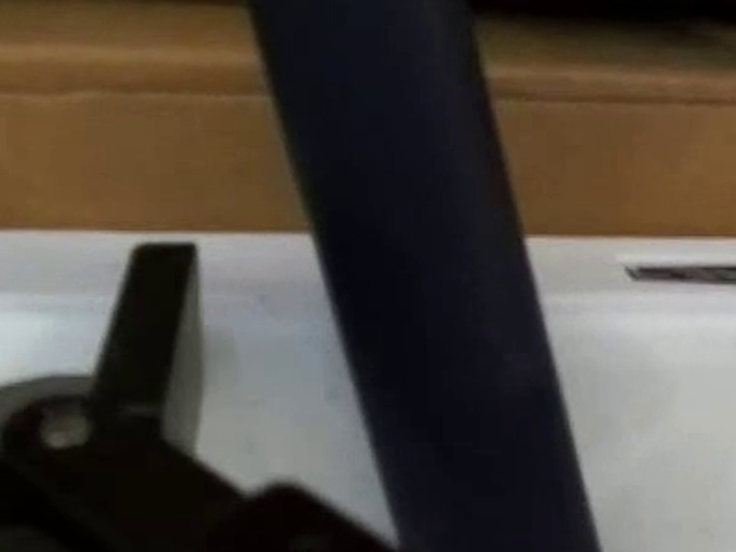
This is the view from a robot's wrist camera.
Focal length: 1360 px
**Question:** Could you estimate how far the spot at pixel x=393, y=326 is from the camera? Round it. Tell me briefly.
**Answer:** Its depth is about 6 inches.

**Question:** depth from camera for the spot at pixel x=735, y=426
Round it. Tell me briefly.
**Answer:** The depth is 7 inches.

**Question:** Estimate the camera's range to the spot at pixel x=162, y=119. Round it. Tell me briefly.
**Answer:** I'd say 7 inches.

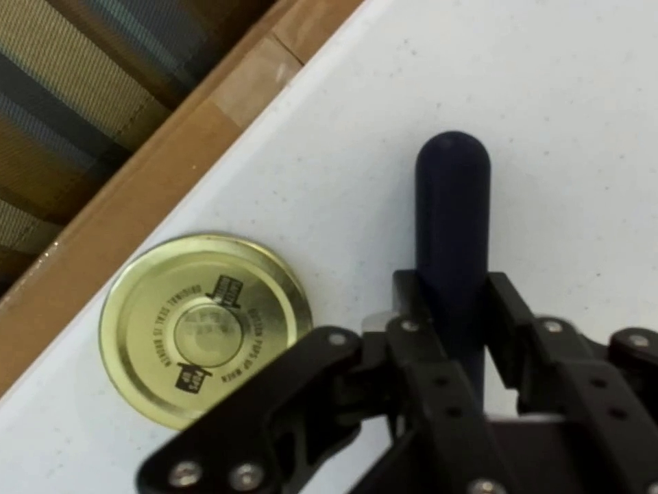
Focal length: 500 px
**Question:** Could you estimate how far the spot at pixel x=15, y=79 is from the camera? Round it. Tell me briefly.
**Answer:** Its depth is about 8 inches.

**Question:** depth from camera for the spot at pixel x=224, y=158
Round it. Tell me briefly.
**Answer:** The depth is 7 inches.

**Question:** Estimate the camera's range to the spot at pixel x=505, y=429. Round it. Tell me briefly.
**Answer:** I'd say 4 inches.

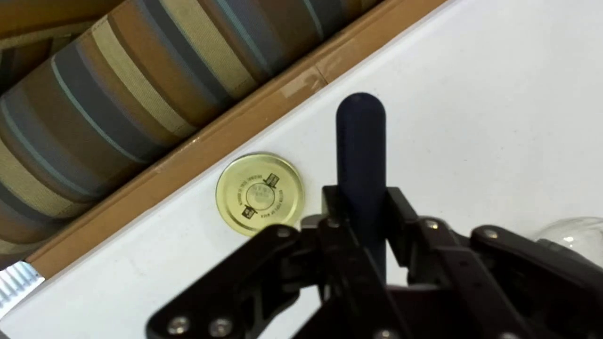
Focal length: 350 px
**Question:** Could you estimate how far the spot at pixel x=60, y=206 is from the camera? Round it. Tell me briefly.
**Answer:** Its depth is about 13 inches.

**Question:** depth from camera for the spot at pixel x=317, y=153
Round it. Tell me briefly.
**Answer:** The depth is 10 inches.

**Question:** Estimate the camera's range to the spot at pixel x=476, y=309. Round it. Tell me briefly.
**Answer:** I'd say 3 inches.

